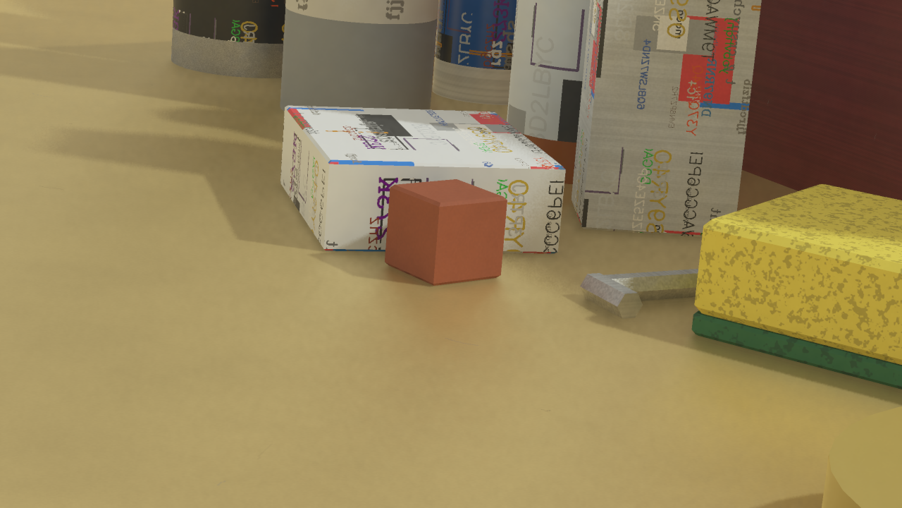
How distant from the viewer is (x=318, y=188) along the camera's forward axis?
0.61 m

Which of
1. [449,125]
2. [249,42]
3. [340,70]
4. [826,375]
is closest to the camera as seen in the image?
[826,375]

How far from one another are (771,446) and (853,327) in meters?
0.07

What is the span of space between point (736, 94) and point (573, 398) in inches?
7.31

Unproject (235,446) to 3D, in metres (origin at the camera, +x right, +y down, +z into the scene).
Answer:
(-0.047, 0.042, 0.440)

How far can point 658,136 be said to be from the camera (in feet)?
2.11

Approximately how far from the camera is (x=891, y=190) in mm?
689

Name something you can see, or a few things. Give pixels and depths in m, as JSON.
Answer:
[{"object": "block", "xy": [445, 231], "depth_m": 0.571}]

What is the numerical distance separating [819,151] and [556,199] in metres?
0.15

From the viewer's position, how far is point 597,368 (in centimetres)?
51.2

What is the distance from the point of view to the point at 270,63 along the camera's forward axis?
2.840 feet

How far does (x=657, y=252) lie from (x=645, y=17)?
0.07 metres

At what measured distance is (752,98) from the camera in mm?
752

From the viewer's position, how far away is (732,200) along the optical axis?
0.65m

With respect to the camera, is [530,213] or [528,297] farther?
[530,213]

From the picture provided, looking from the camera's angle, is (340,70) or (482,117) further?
(340,70)

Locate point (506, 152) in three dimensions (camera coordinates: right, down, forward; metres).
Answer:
(0.017, -0.031, 0.625)

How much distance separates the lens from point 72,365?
1.584 ft
